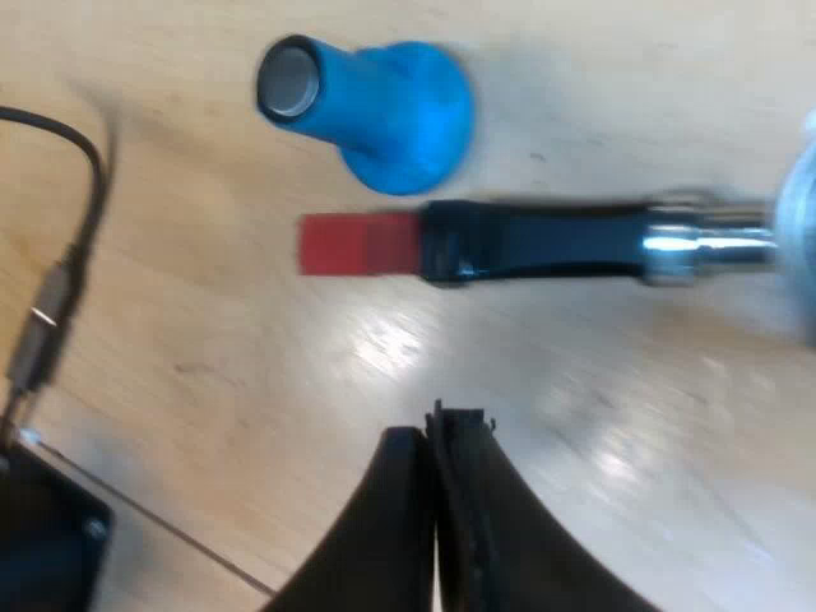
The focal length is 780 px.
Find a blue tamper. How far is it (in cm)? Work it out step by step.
Pixel: (378, 115)
Opposite edges: (361, 181), (368, 47)
Size in the image = √((368 - 361)² + (181 - 47)²) = 134 px
Actual size ≈ 4.3 cm
Depth = focal length × actual size / size in the image = 780 × 4.3 / 134 = 25.0 cm
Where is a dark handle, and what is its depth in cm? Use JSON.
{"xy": [536, 240], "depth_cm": 23.7}
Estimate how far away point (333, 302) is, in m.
0.293
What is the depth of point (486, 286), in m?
0.263
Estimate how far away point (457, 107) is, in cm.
26.1
